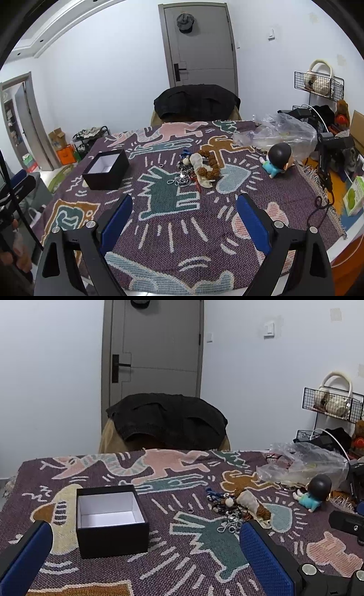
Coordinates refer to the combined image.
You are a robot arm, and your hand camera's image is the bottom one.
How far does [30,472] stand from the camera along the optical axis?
1.559ft

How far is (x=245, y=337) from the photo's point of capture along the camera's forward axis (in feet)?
4.525

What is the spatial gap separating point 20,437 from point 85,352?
2.918ft

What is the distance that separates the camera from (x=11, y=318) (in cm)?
114.3

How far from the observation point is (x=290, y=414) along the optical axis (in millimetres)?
1128

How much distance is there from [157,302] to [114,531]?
1.895 metres

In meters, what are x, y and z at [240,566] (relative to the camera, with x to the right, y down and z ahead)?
(0.097, 0.178, 0.301)

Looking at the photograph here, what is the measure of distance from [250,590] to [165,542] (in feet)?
0.523

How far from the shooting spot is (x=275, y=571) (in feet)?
0.250

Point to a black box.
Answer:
(111, 520)

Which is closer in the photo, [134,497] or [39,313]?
[134,497]

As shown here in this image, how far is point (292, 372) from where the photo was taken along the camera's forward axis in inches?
42.27

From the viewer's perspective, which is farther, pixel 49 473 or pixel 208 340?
pixel 208 340

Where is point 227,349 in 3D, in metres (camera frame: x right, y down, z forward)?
(0.373, -0.752, 1.575)

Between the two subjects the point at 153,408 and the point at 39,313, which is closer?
the point at 153,408

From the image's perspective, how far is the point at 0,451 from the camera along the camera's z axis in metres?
1.430

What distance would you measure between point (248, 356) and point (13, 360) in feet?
5.752

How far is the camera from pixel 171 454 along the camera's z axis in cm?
66.9
